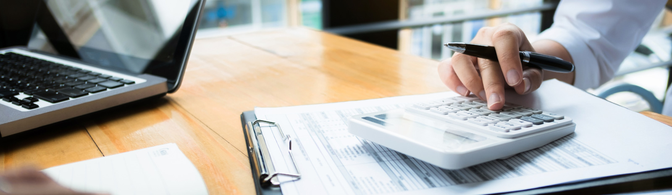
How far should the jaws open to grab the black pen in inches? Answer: around 0.4 inches
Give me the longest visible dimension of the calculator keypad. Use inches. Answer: around 5.5 inches
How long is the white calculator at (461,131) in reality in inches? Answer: around 7.0 inches
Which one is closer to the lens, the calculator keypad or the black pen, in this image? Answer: the calculator keypad
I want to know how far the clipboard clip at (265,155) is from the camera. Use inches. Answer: around 14.5 inches
